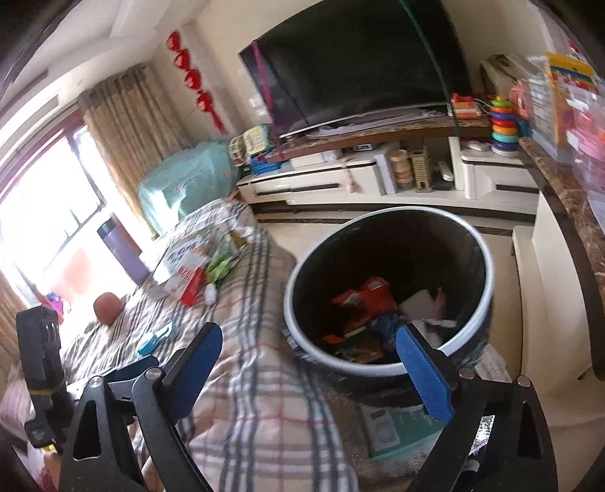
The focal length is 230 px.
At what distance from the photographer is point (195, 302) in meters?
0.331

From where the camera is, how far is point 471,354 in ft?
0.401

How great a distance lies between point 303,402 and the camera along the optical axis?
171 mm

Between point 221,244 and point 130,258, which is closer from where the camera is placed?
point 221,244

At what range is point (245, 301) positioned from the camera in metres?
0.275

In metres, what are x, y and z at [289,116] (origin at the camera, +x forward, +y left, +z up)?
(1.252, 0.109, 0.890)

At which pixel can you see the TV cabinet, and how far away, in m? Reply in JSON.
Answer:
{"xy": [377, 177], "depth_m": 1.038}

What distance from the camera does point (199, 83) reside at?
1383mm

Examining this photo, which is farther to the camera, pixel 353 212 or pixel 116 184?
pixel 116 184

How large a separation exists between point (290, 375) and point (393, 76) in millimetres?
1184

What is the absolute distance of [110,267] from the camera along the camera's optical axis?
7.943 feet

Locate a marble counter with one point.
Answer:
(559, 211)

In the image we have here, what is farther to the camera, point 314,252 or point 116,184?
point 116,184

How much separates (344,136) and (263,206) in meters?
0.876

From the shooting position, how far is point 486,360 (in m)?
0.311

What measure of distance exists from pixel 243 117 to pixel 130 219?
5.155ft

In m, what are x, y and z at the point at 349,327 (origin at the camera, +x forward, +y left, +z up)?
(0.284, -0.053, -0.086)

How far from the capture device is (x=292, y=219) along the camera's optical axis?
152.6cm

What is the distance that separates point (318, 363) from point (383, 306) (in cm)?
14.4

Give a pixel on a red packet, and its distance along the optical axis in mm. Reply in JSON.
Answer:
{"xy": [362, 299], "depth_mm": 285}
